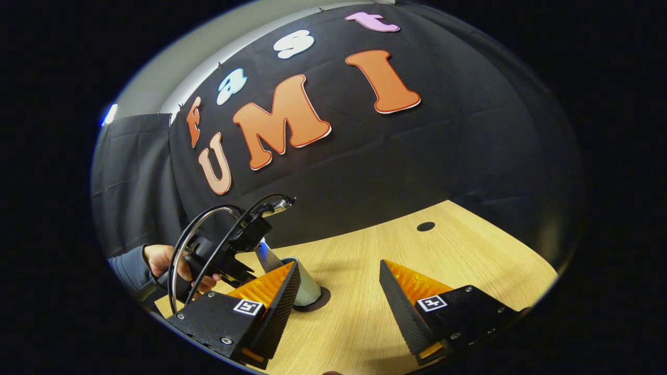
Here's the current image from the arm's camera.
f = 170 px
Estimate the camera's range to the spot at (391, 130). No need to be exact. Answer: Estimated at 440 mm.
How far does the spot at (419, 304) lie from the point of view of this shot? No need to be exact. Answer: Roughly 62 mm from the viewpoint.
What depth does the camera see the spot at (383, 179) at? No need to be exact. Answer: Depth: 498 mm.
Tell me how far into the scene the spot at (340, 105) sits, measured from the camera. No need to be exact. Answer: Approximately 449 mm.
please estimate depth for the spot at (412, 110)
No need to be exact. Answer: Around 400 mm.
